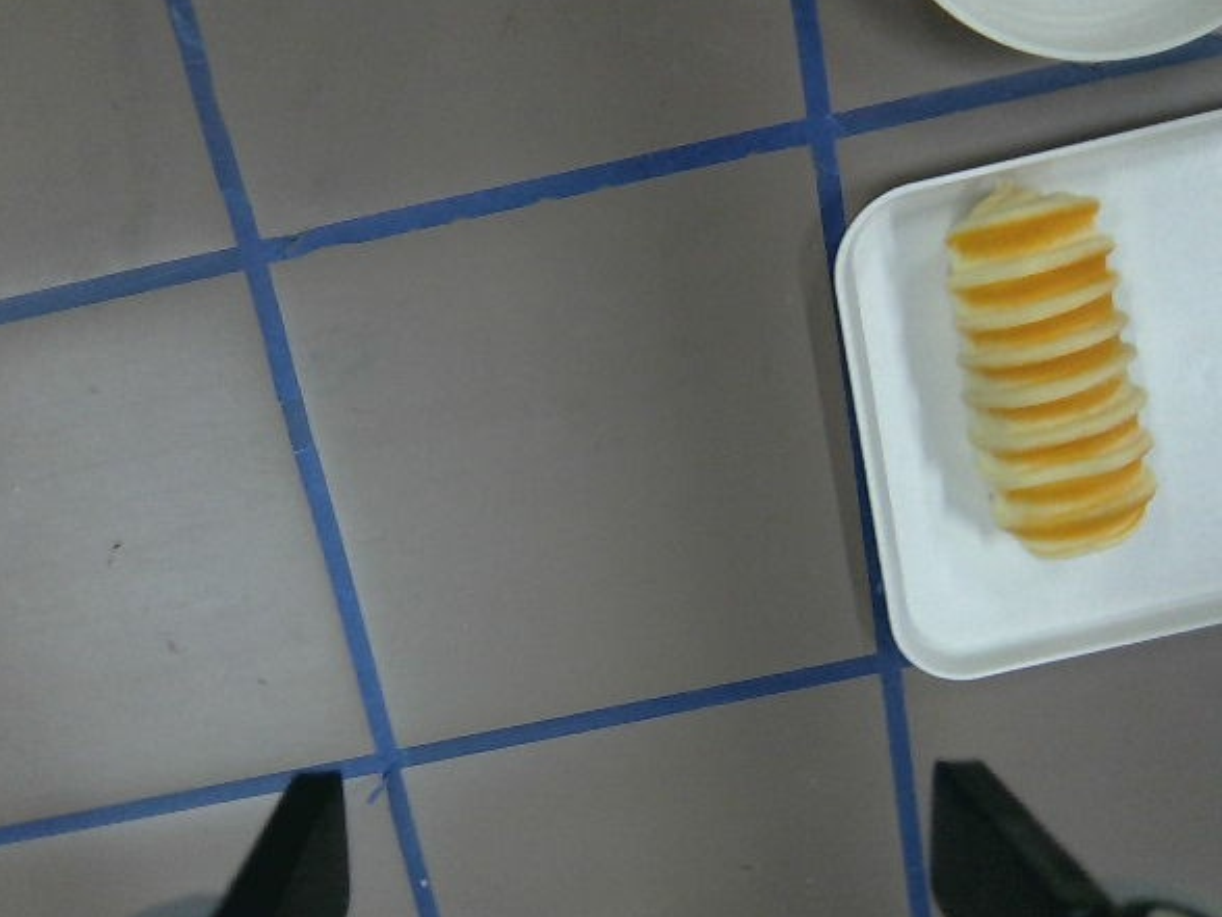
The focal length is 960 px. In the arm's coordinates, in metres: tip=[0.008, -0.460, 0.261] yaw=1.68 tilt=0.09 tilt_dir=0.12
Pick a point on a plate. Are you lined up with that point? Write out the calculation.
Plate: at (979, 608)
Spot straight below the gripper: (589, 464)
Offset right in the picture ≈ 0.178 m
Offset up in the picture ≈ -0.072 m
Picture right, in the arm's axes = (cos(yaw), sin(yaw)) = (cos(1.68), sin(1.68)) = (-0.109, 0.994)
Picture up, in the arm's axes = (-sin(yaw), cos(yaw)) = (-0.994, -0.109)
Move = offset right × picture right + offset up × picture up = 0.178 × (-0.109, 0.994) + (-0.072) × (-0.994, -0.109) = (0.052, 0.185) m
New position = tip + move = (0.008, -0.460) + (0.052, 0.185) = (0.060, -0.275) m
Length of the move = √(0.052² + 0.185²) = 0.192 m
Lined up (within 0.02 m)? 0.192 ≥ 0.02, so no
